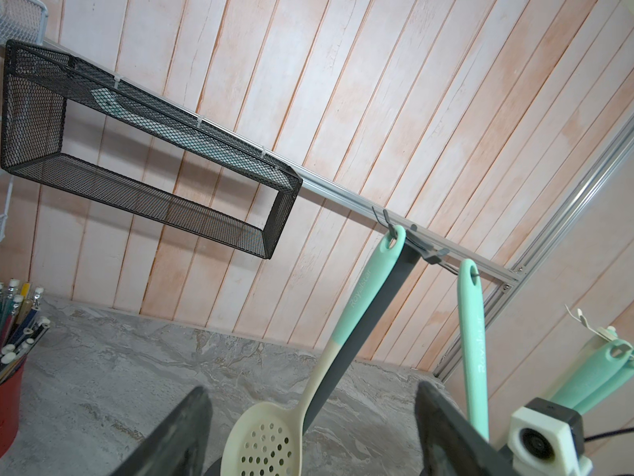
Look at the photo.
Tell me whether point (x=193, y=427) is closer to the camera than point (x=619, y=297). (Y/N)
Y
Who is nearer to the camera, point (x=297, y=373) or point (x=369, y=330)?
point (x=369, y=330)
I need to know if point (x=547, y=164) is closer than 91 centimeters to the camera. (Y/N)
Y
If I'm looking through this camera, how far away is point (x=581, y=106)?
about 62.9 centimeters
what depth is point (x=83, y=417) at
about 34.7 centimeters
